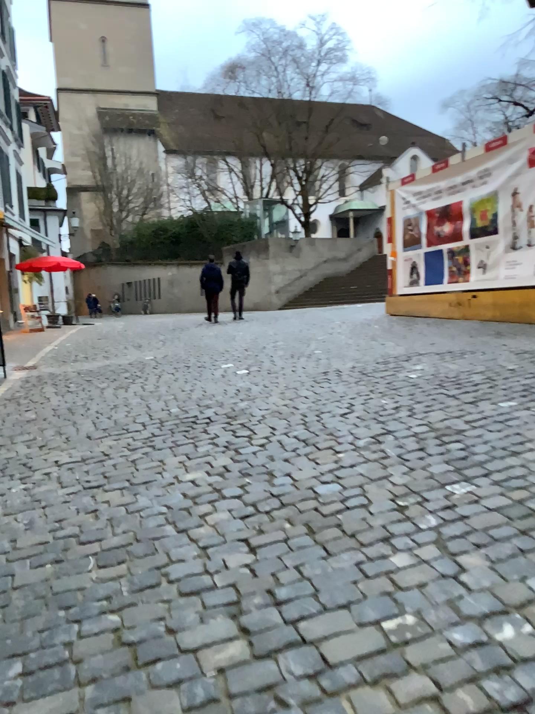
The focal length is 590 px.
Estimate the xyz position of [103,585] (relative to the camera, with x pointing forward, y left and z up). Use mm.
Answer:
(2461, 681, -986)

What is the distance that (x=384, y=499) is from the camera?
3033 mm

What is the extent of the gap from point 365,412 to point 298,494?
1.48 meters

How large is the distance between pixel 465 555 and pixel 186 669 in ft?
3.95

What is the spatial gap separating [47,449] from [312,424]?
202cm

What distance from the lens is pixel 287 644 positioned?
1968 millimetres

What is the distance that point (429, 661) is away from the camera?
5.99ft

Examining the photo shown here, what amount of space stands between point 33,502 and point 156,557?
3.86ft

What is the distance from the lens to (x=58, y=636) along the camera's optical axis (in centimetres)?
214

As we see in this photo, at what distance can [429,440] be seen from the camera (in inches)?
150

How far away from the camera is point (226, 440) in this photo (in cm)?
424

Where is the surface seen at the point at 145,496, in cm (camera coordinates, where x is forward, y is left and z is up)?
(338, 69, -84)

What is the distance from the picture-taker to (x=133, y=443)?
442cm

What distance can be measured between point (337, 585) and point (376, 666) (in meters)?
0.47

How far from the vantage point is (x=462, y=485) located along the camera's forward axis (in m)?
3.10

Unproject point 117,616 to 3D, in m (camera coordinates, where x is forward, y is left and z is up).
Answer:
(2.23, 0.56, -1.01)

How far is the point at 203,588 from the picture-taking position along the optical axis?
237 centimetres

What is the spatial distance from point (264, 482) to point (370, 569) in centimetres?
112
